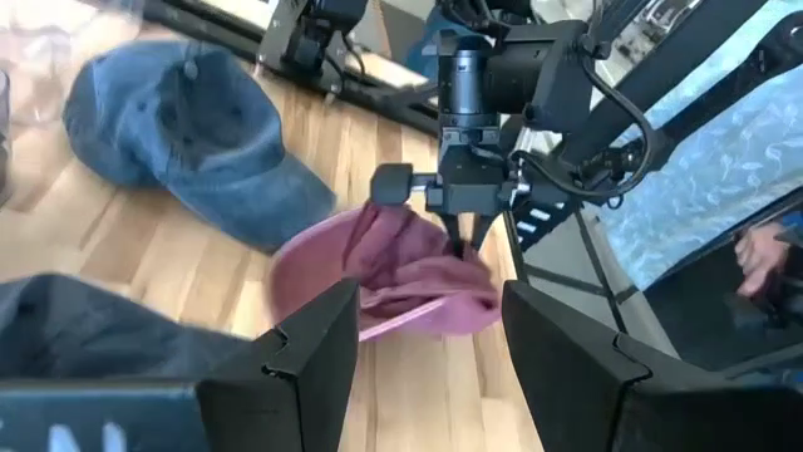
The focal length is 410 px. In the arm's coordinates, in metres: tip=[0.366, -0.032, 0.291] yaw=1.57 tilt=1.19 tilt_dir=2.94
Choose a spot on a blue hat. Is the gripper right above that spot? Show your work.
Blue hat: at (173, 124)
Where the gripper would land: below the picture
Offset right in the picture ≈ -0.153 m
Offset up in the picture ≈ 0.266 m
Picture right, in the arm's axes = (cos(yaw), sin(yaw)) = (cos(1.57), sin(1.57)) = (0.001, 1.000)
Picture up, in the arm's axes = (-sin(yaw), cos(yaw)) = (-1.000, 0.001)
Move = offset right * picture right + offset up * picture up = -0.153 * (0.001, 1.000) + 0.266 * (-1.000, 0.001) = (-0.266, -0.153) m
Goal = tip + move = (0.366, -0.032) + (-0.266, -0.153) = (0.100, -0.185) m
Length of the move = sqrt((-0.266)^2 + (-0.153)^2) = 0.307 m
Lined up (within 0.02 m)? 0.307 >= 0.02, so no
